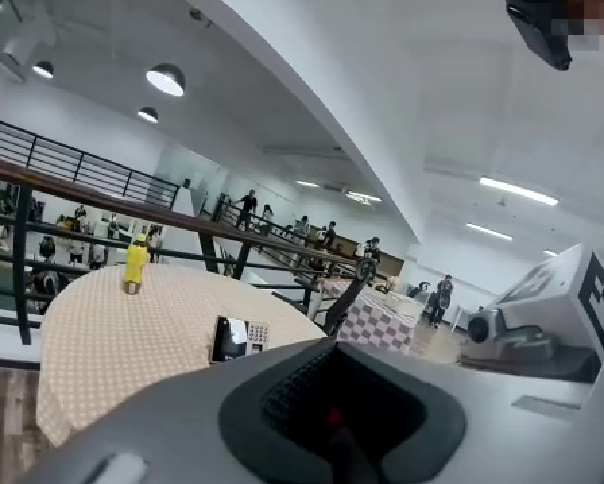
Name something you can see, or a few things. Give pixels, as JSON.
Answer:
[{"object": "dark railing", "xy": [66, 173]}]

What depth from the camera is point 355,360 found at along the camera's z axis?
8.6cm

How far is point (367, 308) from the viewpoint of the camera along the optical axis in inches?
55.97

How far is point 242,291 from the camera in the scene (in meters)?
0.773

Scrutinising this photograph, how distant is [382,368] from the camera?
73mm

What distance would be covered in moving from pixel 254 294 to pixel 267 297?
0.178 ft

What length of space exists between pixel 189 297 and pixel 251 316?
0.209m

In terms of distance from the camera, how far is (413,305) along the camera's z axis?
136.0 cm

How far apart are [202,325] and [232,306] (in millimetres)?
139

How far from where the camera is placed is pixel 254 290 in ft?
2.683

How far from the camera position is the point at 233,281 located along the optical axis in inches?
32.97

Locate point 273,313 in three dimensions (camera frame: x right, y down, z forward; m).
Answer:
(-0.107, 0.255, 0.713)

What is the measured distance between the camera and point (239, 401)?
0.186ft

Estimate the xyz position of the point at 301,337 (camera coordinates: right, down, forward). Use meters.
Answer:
(-0.008, 0.314, 0.635)
